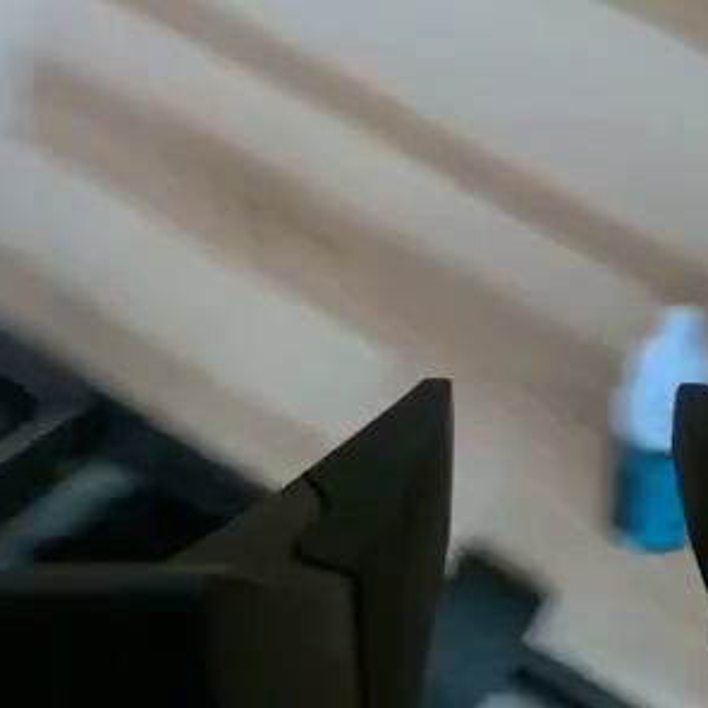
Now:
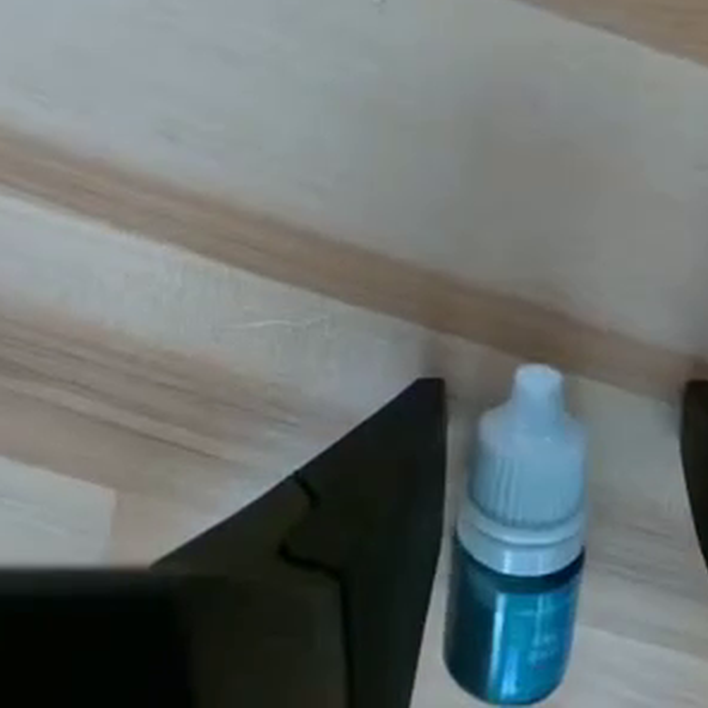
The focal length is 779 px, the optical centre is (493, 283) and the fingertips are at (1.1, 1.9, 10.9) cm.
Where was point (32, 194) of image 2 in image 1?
[417, 158]
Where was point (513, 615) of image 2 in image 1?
[660, 479]
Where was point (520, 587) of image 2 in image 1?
[660, 459]
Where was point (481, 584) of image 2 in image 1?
[633, 457]
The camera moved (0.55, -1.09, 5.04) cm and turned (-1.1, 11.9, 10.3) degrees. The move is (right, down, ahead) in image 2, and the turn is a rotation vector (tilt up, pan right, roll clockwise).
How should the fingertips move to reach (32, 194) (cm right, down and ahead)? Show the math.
Same point in image 1: (417, 158)
Lens distortion: small
With the camera's turn undone = (417, 158) rotated by (1.1, -11.9, -10.3) degrees = (224, 168)
Disparity in x = 224 − 32 = 192 px
Pixels from centre = 224 − 493 = -269 px
Depth = (focal length × move right − pixels from centre × move ahead) ÷ disparity = (779 × 0.55 − (-269) × 5.04) ÷ 192 = (428.45 − (-1355.76)) ÷ 192 = 1784.21 ÷ 192 = 9.3 cm
Right of the camera = (x − centre x) × depth ÷ focal length = (32 − 493) × 9.3 ÷ 779 = -5.5 cm
Down from the camera = (y − centre y) × depth ÷ focal length = (194 − 283) × 9.3 ÷ 779 = -1.1 cm
Offset = (right, down, depth) − fingertips = (-5.5, -1.1, 9.3) − (1.1, 1.9, 10.9) = (-6.6, -3.0, -1.6) cm
Is that point where the fingertips would close? no
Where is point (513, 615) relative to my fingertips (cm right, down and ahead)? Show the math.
Same point in image 1: (660, 479)
Lens distortion: small
With the camera's turn undone = (660, 479) rotated by (1.1, -11.9, -10.3) degrees = (526, 441)
Disparity in y = 441 − 615 = -174 px
Pixels from centre = 441 − 283 = 158 px
Depth = (focal length × move down − pixels from centre × move ahead) ÷ disparity = (779 × (-1.09) − 158 × 5.04) ÷ (-174) = (-849.11 − 796.32) ÷ (-174) = -1645.43 ÷ (-174) = 9.5 cm
Right of the camera = (x − centre x) × depth ÷ focal length = (513 − 493) × 9.5 ÷ 779 = 0.2 cm
Down from the camera = (y − centre y) × depth ÷ focal length = (615 − 283) × 9.5 ÷ 779 = 4.0 cm
Offset = (right, down, depth) − fingertips = (0.2, 4.0, 9.5) − (1.1, 1.9, 10.9) = (-0.9, 2.1, -1.4) cm
Is that point where the fingertips would close? maybe
